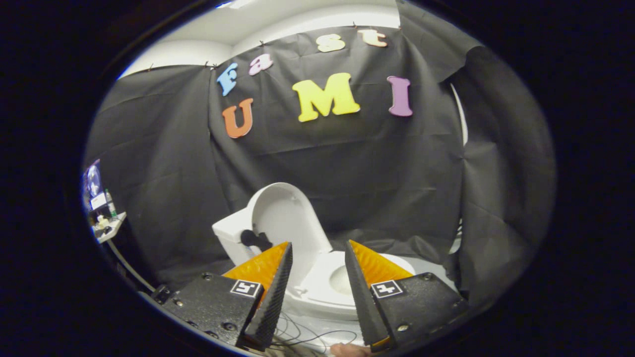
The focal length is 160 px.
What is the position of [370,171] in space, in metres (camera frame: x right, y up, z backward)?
(0.314, 0.067, -1.010)

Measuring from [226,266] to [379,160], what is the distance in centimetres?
160.6

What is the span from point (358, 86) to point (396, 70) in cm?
29.8

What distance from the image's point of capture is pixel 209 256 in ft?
3.144

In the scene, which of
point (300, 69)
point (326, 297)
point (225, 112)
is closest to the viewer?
point (326, 297)

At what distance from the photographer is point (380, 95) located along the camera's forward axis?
77.5 centimetres

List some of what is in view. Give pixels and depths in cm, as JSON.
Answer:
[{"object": "black cloth wall", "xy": [377, 174], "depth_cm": 100.5}, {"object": "white tank", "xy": [230, 238], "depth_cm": 34.9}, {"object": "bowl", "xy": [342, 280], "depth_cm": 51.3}, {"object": "toilet lid", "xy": [285, 218], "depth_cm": 56.7}, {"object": "seat", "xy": [317, 292], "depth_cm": 42.9}]

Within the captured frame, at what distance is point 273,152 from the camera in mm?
1080

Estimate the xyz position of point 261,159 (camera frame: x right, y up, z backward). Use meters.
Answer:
(-0.452, 0.177, -1.119)

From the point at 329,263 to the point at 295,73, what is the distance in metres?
1.254

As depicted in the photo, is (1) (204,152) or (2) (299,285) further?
(1) (204,152)

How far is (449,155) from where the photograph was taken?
2.360ft

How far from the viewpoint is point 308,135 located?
0.986 metres

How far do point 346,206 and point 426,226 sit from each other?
2.153 feet

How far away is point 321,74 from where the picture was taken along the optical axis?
78.4 centimetres

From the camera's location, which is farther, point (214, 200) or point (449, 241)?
point (214, 200)

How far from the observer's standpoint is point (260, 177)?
1173 millimetres

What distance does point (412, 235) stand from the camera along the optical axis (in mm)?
1046
